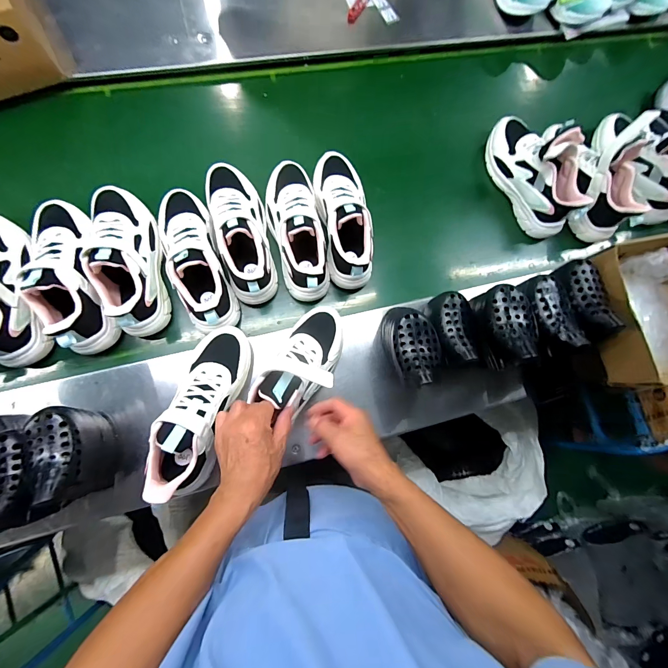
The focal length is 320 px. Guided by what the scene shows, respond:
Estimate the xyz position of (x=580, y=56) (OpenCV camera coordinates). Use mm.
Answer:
(605, -682, 783)

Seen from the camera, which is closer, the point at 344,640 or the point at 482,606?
the point at 344,640

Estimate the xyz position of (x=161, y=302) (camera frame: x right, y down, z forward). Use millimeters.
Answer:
(-307, -56, 567)

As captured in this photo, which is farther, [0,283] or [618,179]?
[618,179]

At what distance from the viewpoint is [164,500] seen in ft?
1.387

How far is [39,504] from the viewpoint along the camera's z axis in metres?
0.377

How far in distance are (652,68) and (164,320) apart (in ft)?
4.485

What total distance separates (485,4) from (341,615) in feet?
3.969

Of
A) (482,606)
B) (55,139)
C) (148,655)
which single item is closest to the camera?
(148,655)

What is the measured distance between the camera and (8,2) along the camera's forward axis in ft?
1.610

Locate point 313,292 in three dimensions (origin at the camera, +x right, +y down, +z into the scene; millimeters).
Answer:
(-39, -78, 598)

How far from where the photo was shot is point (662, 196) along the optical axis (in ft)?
2.214

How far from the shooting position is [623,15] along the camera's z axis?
2.524ft

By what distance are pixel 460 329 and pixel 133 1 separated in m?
0.896

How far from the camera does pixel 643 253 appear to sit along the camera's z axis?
0.651 m

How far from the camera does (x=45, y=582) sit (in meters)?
1.176

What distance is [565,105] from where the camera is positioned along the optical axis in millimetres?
775

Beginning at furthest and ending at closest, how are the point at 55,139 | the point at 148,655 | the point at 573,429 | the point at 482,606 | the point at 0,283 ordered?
the point at 573,429, the point at 55,139, the point at 0,283, the point at 482,606, the point at 148,655

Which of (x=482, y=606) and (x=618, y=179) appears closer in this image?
(x=482, y=606)

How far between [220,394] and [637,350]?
0.725 m

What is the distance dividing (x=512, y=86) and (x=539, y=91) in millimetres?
66

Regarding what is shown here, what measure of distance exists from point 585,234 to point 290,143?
2.267ft

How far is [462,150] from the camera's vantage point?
28.82 inches
